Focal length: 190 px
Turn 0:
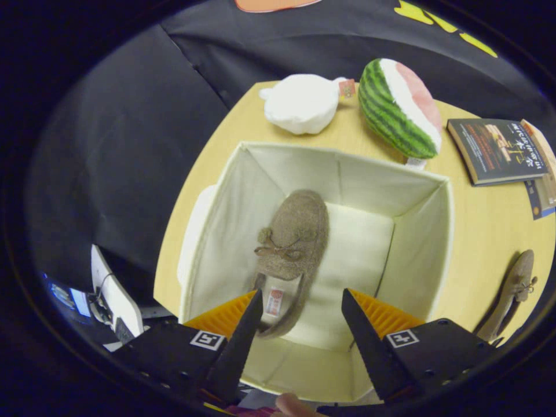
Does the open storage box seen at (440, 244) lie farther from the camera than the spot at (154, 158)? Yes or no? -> no
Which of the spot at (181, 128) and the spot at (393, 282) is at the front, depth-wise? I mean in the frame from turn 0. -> the spot at (393, 282)
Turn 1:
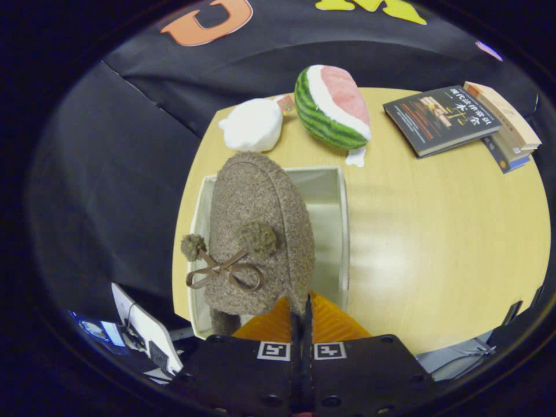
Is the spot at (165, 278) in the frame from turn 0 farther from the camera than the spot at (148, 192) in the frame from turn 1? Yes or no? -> no
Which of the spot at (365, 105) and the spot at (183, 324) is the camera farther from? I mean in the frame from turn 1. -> the spot at (183, 324)
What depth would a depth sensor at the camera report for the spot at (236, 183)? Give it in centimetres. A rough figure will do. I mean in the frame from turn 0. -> 17 cm
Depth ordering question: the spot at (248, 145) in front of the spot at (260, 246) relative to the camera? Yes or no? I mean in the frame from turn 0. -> yes
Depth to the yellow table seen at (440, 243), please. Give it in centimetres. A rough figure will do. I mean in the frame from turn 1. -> 23 cm
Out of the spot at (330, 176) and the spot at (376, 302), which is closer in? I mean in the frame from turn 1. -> the spot at (330, 176)
